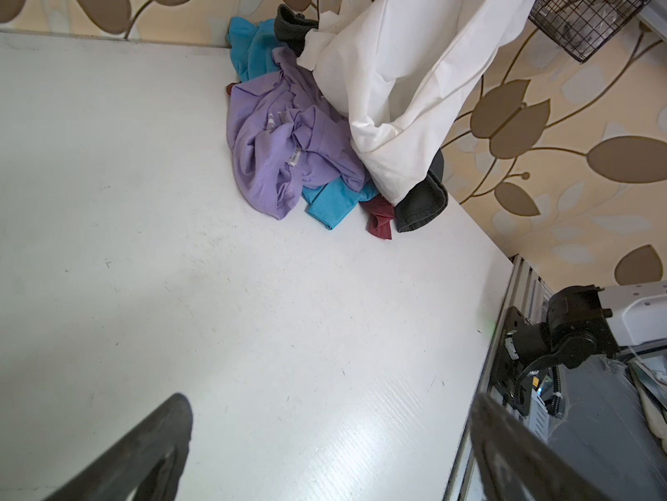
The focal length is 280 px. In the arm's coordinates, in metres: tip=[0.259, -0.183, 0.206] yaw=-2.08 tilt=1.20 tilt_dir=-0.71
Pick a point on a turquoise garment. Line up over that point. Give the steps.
Turquoise garment: at (335, 201)
Where the gripper would land: (222, 460)
Gap right in the image ~ 0.092 m
Gap up in the image ~ 0.305 m
Image right, in the arm's axes = (cos(yaw), sin(yaw)) = (cos(-2.08), sin(-2.08)) = (-0.487, -0.873)
Image up, in the arm's axes = (-sin(yaw), cos(yaw)) = (0.873, -0.487)
Move = gap right * image right + gap up * image up = 0.092 * (-0.487, -0.873) + 0.305 * (0.873, -0.487) = (0.221, -0.229) m
Goal = tip + move = (0.259, -0.183) + (0.221, -0.229) = (0.480, -0.412) m
Distance to move = sqrt(0.221**2 + (-0.229)**2) = 0.318 m
Lined up before moving (within 0.02 m)? 0.318 >= 0.02, so no
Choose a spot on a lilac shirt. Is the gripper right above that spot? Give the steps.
Lilac shirt: at (279, 143)
Where the gripper would land: (222, 460)
Gap right in the image ~ -0.013 m, after correcting for the viewing angle (in raw pixels, the point is right of the landing spot)
Gap up in the image ~ 0.323 m
Image right, in the arm's axes = (cos(yaw), sin(yaw)) = (cos(-2.08), sin(-2.08)) = (-0.487, -0.873)
Image up, in the arm's axes = (-sin(yaw), cos(yaw)) = (0.873, -0.487)
Move = gap right * image right + gap up * image up = -0.013 * (-0.487, -0.873) + 0.323 * (0.873, -0.487) = (0.288, -0.146) m
Goal = tip + move = (0.259, -0.183) + (0.288, -0.146) = (0.547, -0.329) m
Distance to move = sqrt(0.288**2 + (-0.146)**2) = 0.323 m
Lined up (within 0.02 m)? 0.323 >= 0.02, so no
